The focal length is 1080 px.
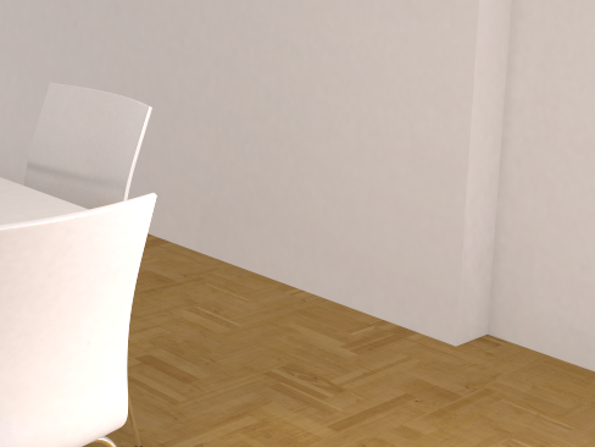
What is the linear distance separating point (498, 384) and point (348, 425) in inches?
22.9

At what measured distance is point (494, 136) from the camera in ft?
12.1

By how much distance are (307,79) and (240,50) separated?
0.40 m

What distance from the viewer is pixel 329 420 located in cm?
321

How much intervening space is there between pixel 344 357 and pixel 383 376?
0.65ft

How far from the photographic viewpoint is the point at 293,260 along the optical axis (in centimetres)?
435

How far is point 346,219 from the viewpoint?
4.09 metres

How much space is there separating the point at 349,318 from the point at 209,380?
0.74m

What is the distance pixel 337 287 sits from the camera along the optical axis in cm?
419

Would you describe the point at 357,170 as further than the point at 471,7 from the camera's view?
Yes

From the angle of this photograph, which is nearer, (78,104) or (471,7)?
(78,104)

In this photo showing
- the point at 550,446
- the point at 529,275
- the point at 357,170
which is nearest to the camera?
the point at 550,446

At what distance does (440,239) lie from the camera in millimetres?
3762

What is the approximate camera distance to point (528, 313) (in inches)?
148

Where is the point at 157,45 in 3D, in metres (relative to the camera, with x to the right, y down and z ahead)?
(-0.61, -0.78, 4.79)

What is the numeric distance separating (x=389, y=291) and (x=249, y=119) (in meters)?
0.96

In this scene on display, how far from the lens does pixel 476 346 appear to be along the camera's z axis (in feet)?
12.4

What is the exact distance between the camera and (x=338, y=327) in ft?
12.9

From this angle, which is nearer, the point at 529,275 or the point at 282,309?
the point at 529,275

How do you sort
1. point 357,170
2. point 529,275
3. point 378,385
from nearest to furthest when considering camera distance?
point 378,385
point 529,275
point 357,170

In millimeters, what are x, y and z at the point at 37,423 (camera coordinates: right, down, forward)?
(-437, 334, 1931)

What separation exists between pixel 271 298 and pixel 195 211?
2.36ft

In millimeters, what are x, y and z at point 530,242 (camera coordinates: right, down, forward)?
(806, 68, 3698)
